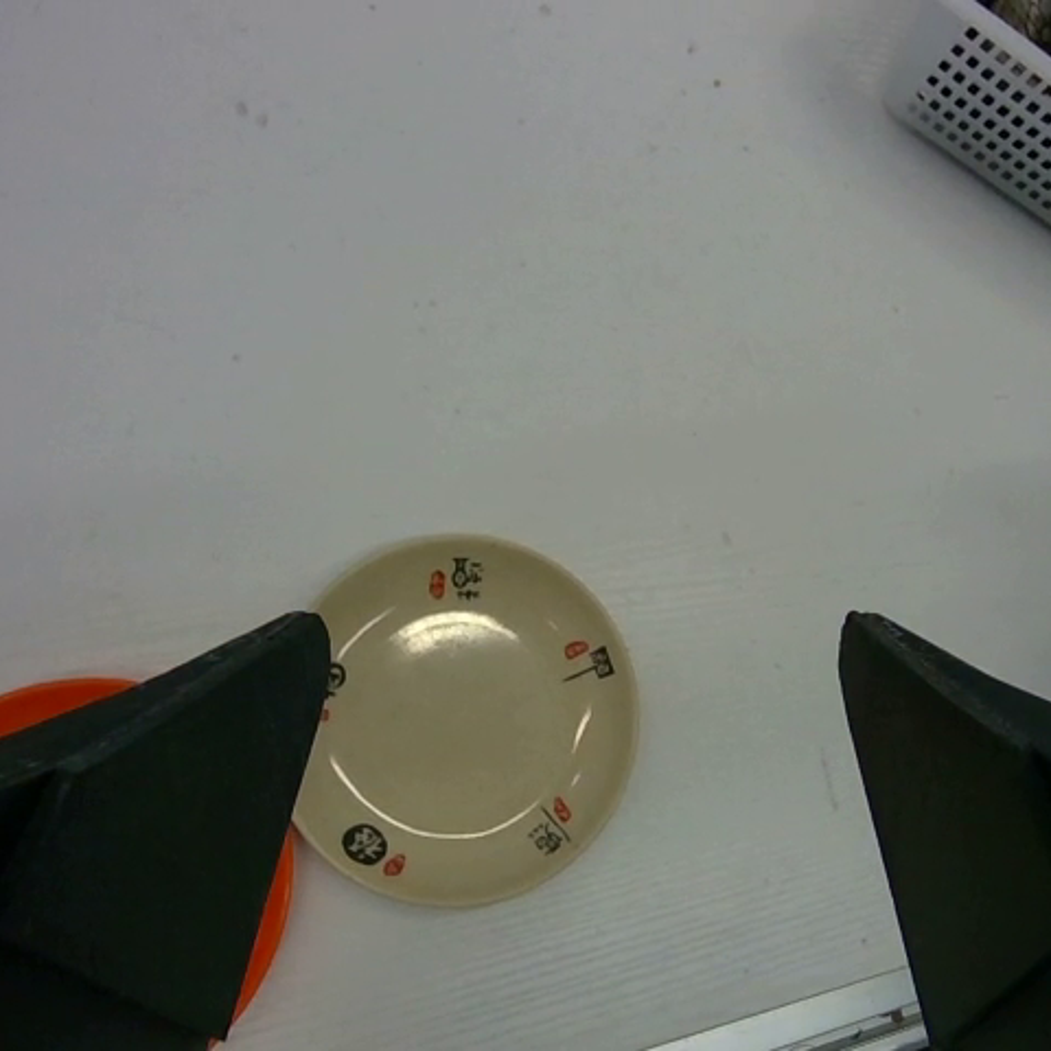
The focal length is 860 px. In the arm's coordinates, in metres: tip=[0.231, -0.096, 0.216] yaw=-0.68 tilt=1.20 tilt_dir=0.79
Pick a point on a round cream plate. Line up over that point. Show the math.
Round cream plate: at (467, 712)
Spot straight below the gripper: (468, 732)
Error right in the picture ≈ -0.001 m
Error up in the picture ≈ 0.007 m
Picture right, in the arm's axes = (cos(yaw), sin(yaw)) = (cos(-0.68), sin(-0.68)) = (0.778, -0.629)
Picture up, in the arm's axes = (-sin(yaw), cos(yaw)) = (0.629, 0.778)
Move = error right * picture right + error up * picture up = -0.001 * (0.778, -0.629) + 0.007 * (0.629, 0.778) = (0.004, 0.006) m
New position = tip + move = (0.231, -0.096) + (0.004, 0.006) = (0.235, -0.090) m
Distance to move = sqrt(0.004^2 + 0.006^2) = 0.007 m
Lined up already (within 0.02 m)? 0.007 < 0.02, so yes
